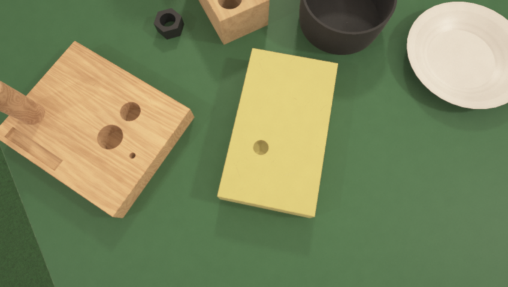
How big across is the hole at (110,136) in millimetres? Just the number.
29
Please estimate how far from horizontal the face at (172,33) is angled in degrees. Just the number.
89
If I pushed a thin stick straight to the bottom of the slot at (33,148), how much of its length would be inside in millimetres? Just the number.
4
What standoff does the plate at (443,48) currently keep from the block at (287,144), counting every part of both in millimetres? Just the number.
92
